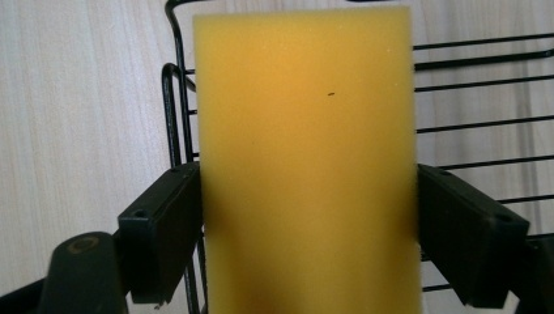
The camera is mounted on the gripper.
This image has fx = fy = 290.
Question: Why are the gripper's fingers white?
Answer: The gripper's fingers are black, not white.

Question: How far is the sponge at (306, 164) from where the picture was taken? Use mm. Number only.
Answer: 73

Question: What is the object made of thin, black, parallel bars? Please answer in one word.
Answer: Rack

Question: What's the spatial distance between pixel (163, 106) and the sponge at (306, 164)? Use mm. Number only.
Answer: 112

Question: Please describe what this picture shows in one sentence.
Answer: A yellow rectangular sponge is positioned between the two black fingers of a gripper, above a black wire rack on a light wood-grain surface.

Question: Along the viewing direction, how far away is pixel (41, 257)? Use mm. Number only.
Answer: 156

